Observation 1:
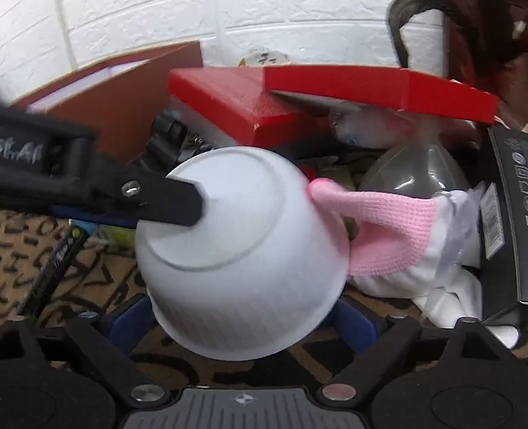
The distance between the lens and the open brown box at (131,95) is 287 millimeters.
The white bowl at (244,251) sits 120 millimeters from the camera.
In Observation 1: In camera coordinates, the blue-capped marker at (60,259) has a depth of 181 millimeters.
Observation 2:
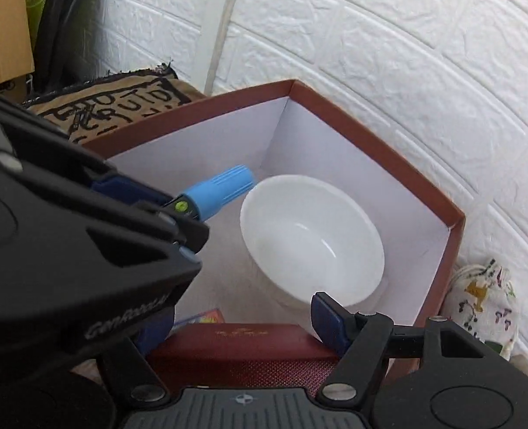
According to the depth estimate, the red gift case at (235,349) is 101 millimeters from the camera.
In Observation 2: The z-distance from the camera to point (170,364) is 94 millimeters.
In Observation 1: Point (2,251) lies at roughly 233 millimeters from the camera.
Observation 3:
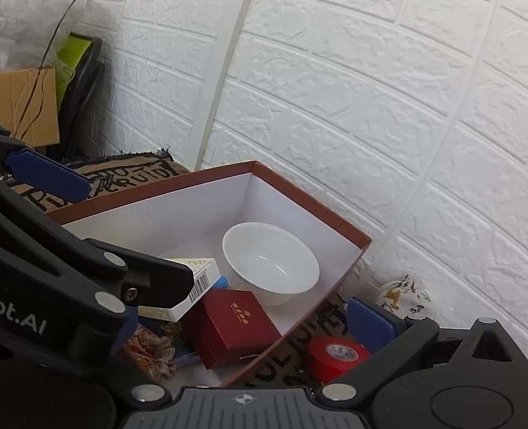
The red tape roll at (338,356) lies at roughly 302 millimeters from the camera.
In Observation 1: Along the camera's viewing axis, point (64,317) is 171 millimeters out.
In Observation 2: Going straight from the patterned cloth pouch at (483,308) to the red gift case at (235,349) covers 230 millimeters.
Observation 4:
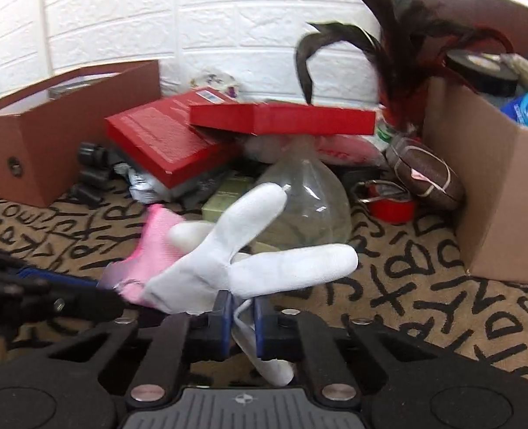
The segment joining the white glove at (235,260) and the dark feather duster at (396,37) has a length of 257 millimeters.
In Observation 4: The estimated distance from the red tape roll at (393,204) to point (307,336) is 213 millimeters.
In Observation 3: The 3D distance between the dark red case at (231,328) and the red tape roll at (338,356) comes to 122 millimeters.
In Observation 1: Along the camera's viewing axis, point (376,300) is 161 millimeters out.
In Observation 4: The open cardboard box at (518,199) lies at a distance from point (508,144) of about 37 millimeters.
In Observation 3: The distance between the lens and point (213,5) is 455 millimeters.
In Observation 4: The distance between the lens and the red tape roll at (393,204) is 265 millimeters.
